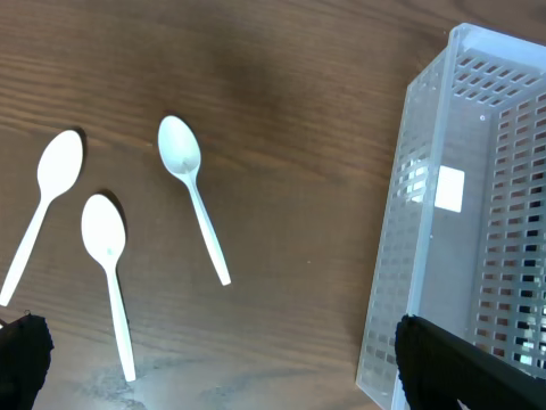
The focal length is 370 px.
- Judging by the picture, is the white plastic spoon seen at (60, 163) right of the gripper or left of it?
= left
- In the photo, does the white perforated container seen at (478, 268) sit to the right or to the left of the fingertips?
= right
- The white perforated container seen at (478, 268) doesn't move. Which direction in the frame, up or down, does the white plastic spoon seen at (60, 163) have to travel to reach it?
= down
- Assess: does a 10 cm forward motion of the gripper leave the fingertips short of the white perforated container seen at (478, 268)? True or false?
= true
